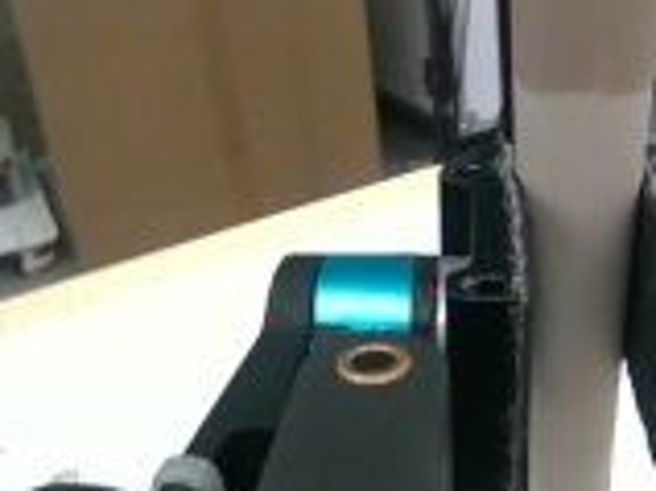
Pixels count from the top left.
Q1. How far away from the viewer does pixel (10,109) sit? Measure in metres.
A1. 2.64

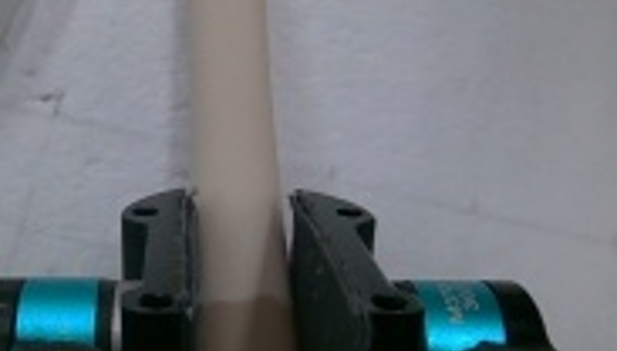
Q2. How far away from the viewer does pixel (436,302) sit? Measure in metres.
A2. 0.08

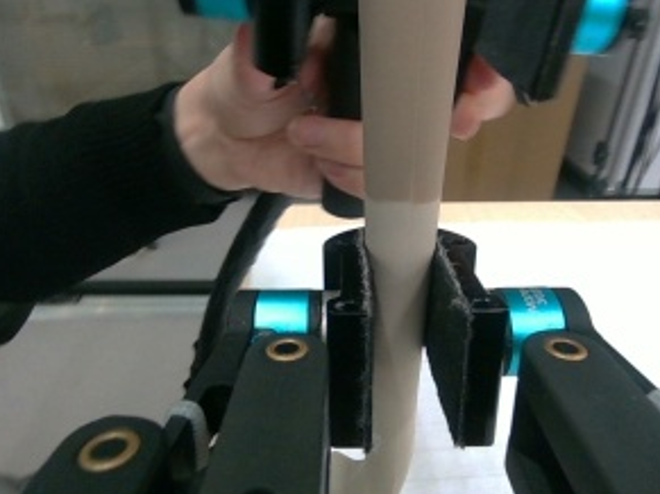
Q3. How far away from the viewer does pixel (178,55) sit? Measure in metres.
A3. 2.04

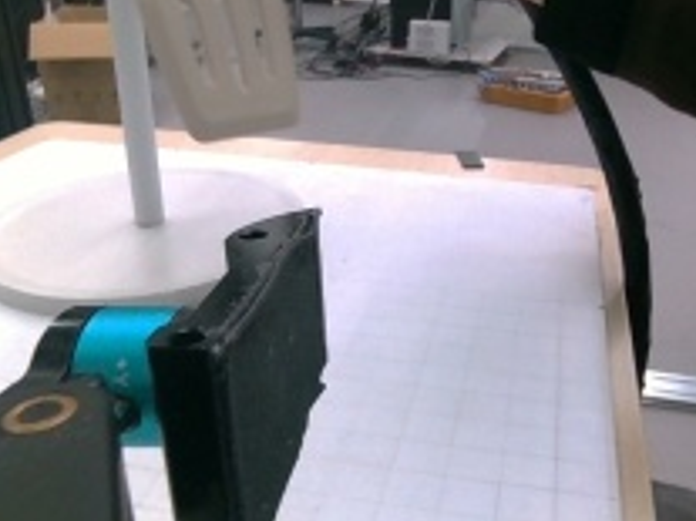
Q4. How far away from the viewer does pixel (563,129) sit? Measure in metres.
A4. 2.76

